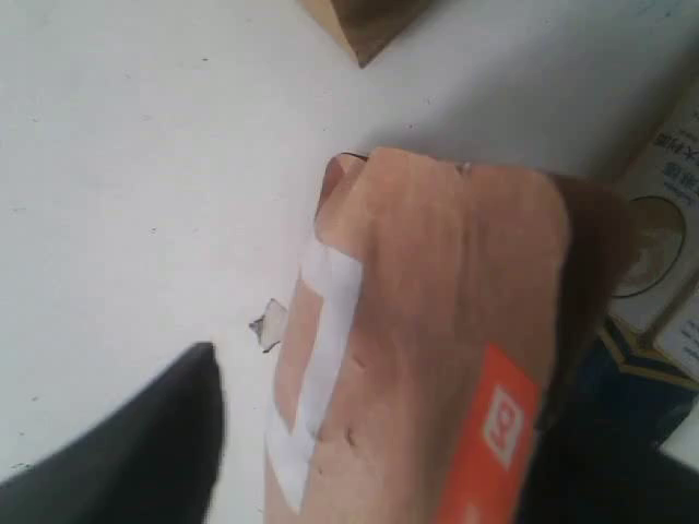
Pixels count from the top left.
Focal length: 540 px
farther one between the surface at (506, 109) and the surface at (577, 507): The surface at (506, 109).
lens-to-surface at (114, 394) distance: 261 millimetres.
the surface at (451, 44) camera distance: 242 millimetres.
